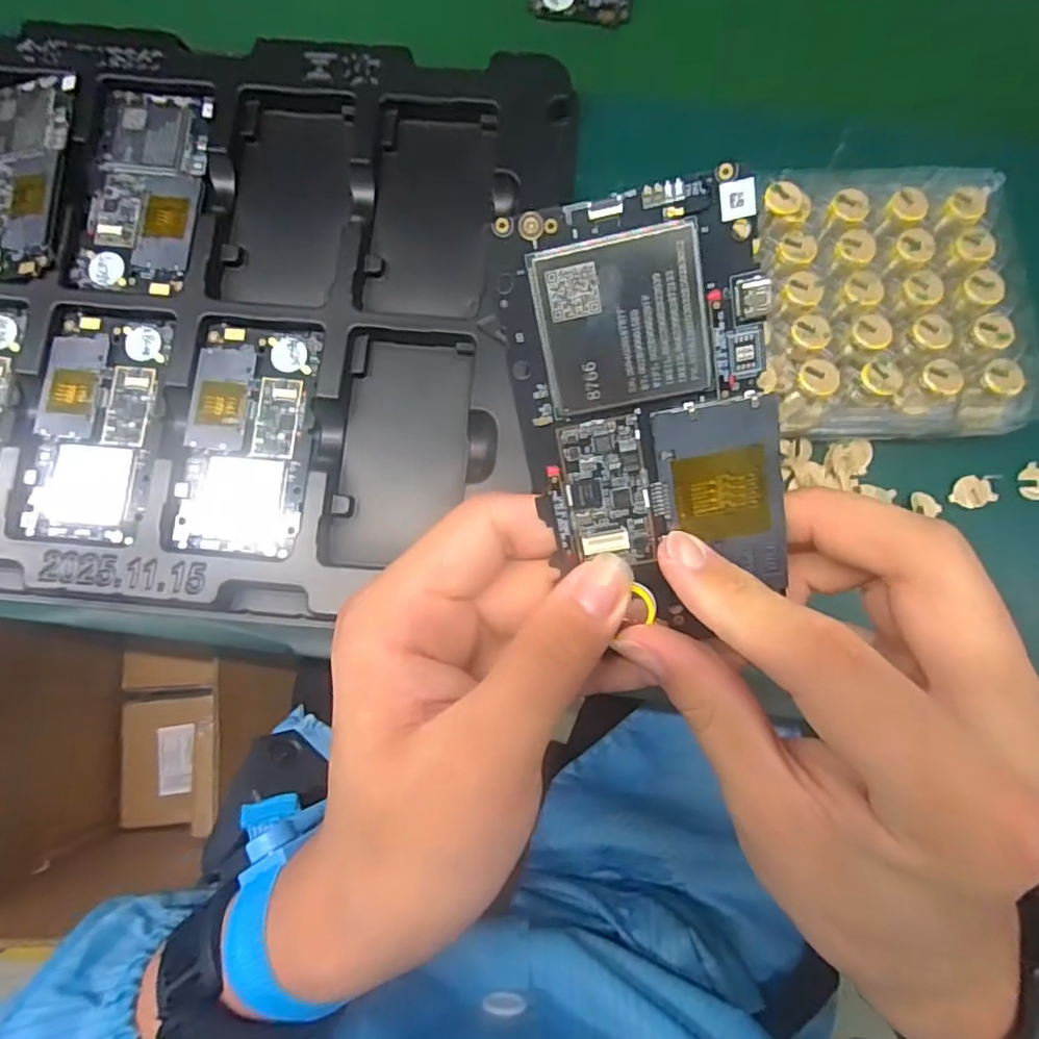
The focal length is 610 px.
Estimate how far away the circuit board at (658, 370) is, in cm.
16.7
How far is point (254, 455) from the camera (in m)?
0.336
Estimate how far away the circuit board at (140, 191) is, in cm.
35.8
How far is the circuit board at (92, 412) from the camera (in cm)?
34.0
